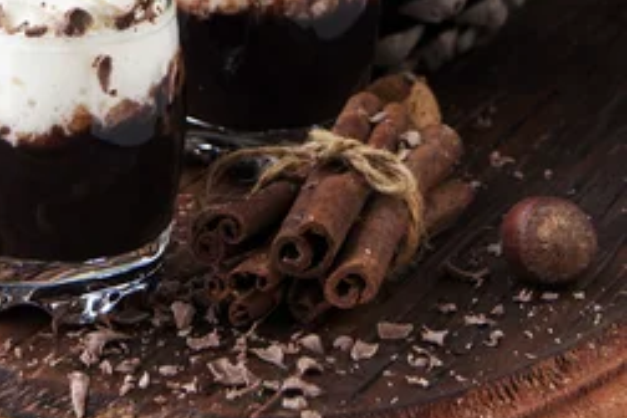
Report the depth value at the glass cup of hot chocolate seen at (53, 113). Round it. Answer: 0.68 metres.
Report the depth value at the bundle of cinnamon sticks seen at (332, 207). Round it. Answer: 0.70 metres.
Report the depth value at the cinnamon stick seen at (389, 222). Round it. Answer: 0.71 metres.
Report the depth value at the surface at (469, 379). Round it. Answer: 0.67 metres.
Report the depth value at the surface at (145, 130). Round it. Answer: 0.69 metres.
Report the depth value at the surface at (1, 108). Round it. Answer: 0.68 metres.
